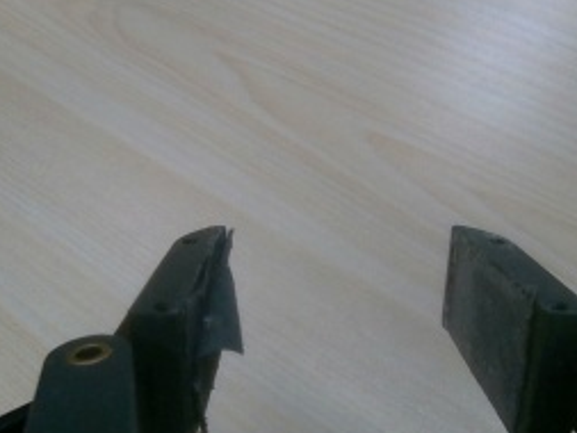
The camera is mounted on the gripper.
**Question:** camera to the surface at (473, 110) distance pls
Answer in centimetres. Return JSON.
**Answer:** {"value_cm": 23.5}

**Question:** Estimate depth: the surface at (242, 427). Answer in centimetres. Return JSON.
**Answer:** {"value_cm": 15.7}

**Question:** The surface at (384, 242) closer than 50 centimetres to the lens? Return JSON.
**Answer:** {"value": true}

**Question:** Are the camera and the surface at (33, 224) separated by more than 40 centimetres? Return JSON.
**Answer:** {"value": false}

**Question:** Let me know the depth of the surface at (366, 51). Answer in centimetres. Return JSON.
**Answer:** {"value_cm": 25.7}

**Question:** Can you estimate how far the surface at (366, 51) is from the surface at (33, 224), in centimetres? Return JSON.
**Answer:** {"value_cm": 17.7}

